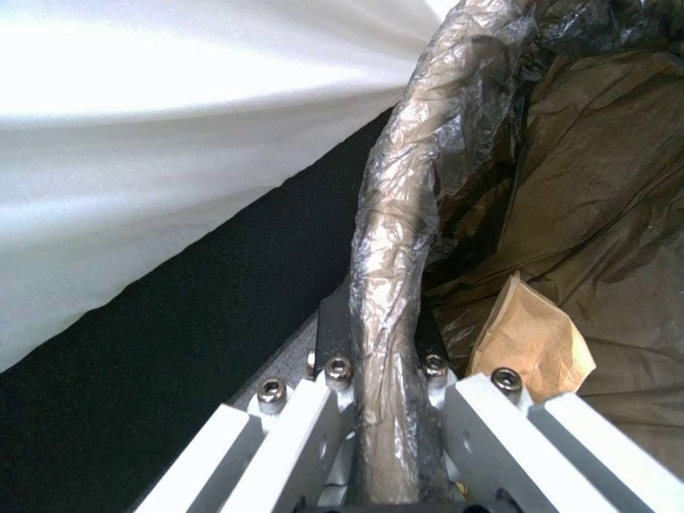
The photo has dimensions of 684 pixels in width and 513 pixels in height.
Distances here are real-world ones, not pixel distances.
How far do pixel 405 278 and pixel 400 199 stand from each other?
0.019m

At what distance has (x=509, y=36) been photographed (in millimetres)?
114

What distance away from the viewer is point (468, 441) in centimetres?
8.4

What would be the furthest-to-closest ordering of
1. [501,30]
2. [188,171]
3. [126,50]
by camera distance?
1. [188,171]
2. [126,50]
3. [501,30]

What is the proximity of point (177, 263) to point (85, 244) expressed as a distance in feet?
0.256

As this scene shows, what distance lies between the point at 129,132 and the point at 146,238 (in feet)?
0.311

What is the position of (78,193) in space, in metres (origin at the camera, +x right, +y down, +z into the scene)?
(-0.216, -0.041, 0.283)

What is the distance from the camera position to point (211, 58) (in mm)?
308

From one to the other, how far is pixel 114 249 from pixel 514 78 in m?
0.355

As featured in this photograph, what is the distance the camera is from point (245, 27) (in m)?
0.306

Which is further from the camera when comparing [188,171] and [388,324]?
[188,171]

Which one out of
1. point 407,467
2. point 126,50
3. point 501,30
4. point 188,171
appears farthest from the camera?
point 188,171

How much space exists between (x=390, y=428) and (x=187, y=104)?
0.301m

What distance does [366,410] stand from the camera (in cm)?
9.1

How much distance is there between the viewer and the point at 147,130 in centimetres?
29.9

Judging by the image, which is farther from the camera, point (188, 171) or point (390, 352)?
point (188, 171)

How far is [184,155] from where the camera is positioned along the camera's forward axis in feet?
1.078

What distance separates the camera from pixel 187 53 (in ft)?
0.958

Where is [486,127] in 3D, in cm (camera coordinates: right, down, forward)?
(5.4, -3.6, 12.8)

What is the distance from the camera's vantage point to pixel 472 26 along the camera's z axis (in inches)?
4.45

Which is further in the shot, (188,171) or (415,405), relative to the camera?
(188,171)

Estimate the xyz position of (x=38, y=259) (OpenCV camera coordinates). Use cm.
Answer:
(-25.0, 0.0, 28.4)

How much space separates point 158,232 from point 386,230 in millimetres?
329
